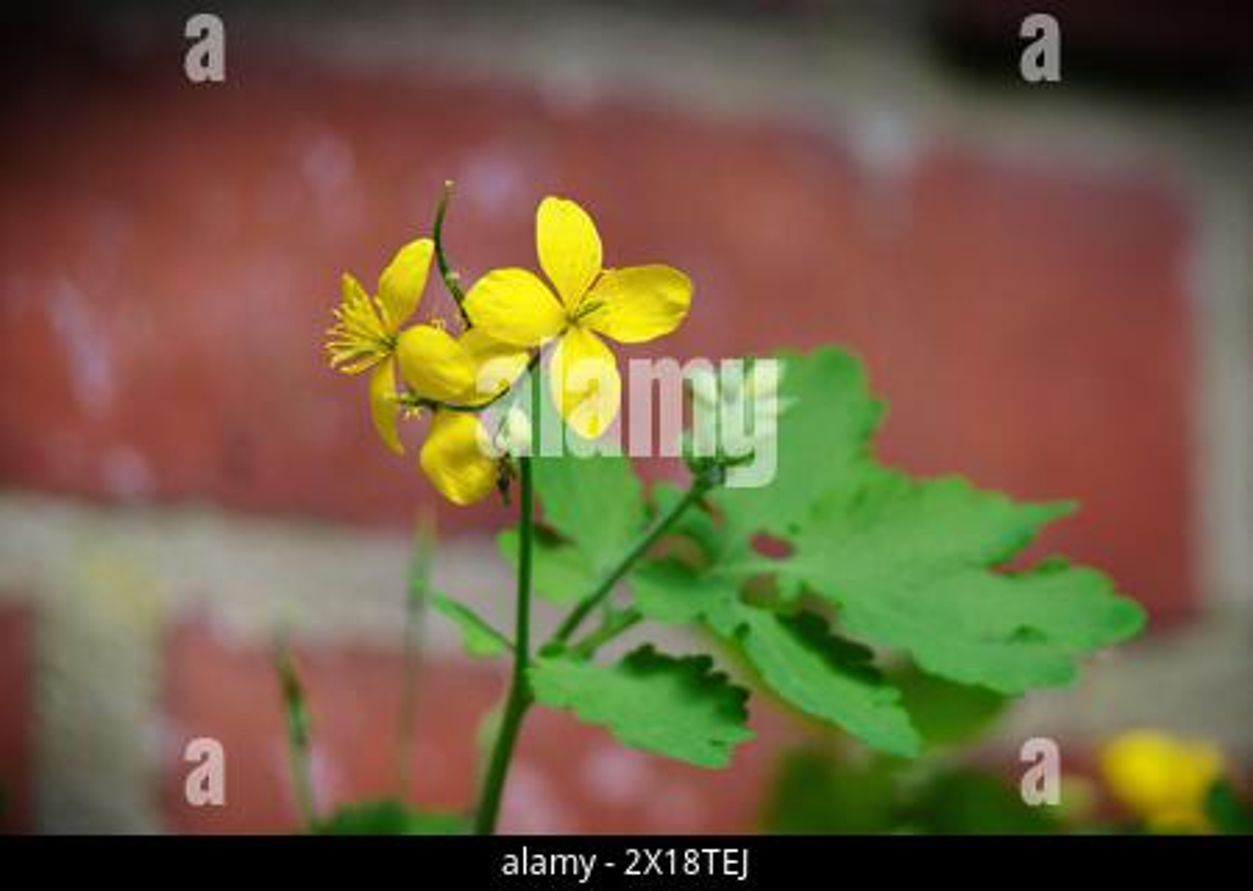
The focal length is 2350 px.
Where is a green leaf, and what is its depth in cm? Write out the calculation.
Pixel: (917, 549)
Endpoints: (783, 455), (1078, 655)
Apparent size = √((1078 - 783)² + (655 - 455)²) = 356 px
True size ≈ 4.1 cm
Depth = focal length · true size / apparent size = 2350 · 4.1 / 356 = 27.1 cm
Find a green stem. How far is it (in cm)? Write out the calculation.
Pixel: (519, 666)
Endpoints: (491, 833), (530, 458)
Apparent size = √((530 - 491)² + (833 - 458)²) = 377 px
True size ≈ 4.1 cm
Depth = focal length · true size / apparent size = 2350 · 4.1 / 377 = 25.6 cm
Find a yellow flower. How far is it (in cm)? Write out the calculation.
Pixel: (577, 313)
Endpoints: (536, 221), (616, 413)
Apparent size = √((616 - 536)² + (413 - 221)²) = 208 px
True size ≈ 2.2 cm
Depth = focal length · true size / apparent size = 2350 · 2.2 / 208 = 24.9 cm
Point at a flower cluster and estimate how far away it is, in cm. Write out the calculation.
Pixel: (502, 346)
Endpoints: (371, 393), (689, 279)
Apparent size = √((689 - 371)² + (393 - 279)²) = 338 px
True size ≈ 3.5 cm
Depth = focal length · true size / apparent size = 2350 · 3.5 / 338 = 24.3 cm
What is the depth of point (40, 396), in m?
0.405
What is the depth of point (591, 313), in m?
0.246
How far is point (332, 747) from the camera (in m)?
0.401
